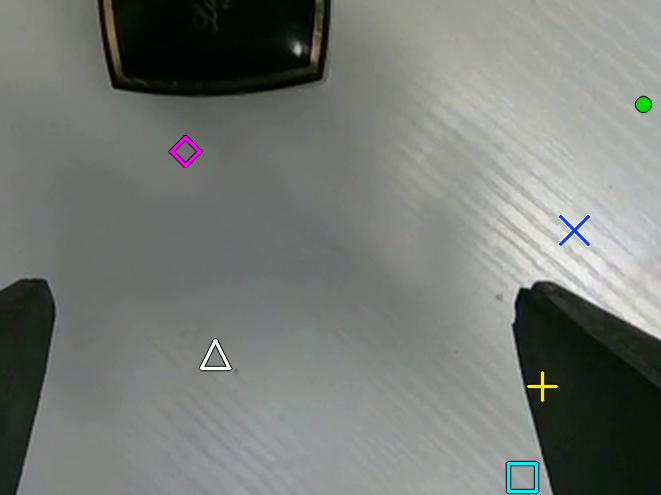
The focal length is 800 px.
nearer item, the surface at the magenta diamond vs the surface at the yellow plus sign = surface at the yellow plus sign
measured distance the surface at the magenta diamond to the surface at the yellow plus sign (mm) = 141
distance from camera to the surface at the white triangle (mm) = 252
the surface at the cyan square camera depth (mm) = 254
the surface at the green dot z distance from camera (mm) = 235
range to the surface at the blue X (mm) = 241
